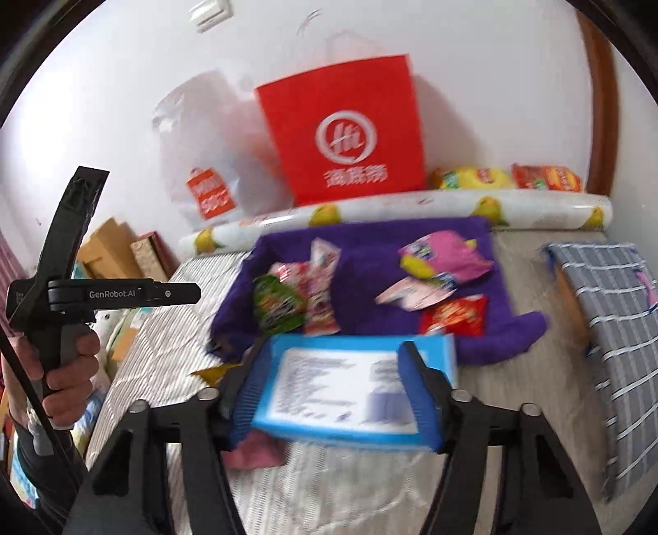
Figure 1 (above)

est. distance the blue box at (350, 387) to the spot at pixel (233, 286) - 23.2cm.
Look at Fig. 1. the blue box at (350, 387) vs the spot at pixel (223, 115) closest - The blue box at (350, 387).
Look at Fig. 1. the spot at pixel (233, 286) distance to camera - 33.5cm.
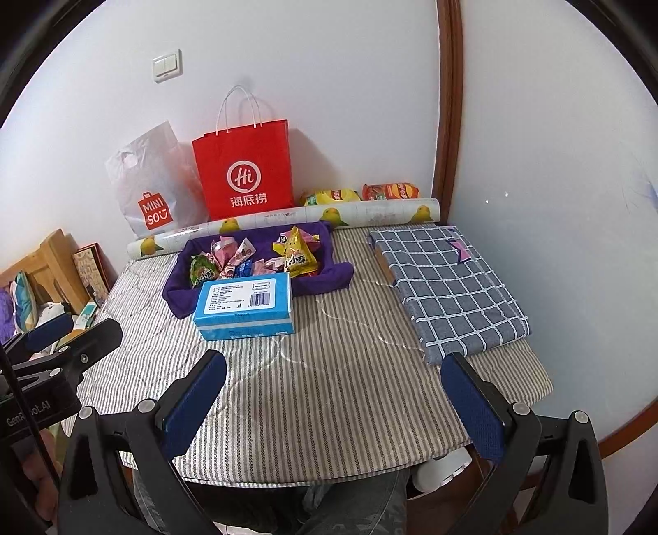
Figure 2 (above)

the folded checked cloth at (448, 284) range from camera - 43.7cm.
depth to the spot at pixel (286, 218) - 58.4cm.
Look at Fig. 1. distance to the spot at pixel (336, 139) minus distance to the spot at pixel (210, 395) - 25.9cm.
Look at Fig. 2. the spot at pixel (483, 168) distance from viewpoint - 55.5cm.
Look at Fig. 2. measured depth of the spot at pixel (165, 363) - 33.6cm.
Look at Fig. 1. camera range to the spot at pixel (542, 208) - 28.6cm.
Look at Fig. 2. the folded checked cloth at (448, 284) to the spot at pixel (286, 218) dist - 39.0cm.
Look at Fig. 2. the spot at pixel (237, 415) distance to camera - 28.6cm.
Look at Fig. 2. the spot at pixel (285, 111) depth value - 56.0cm.
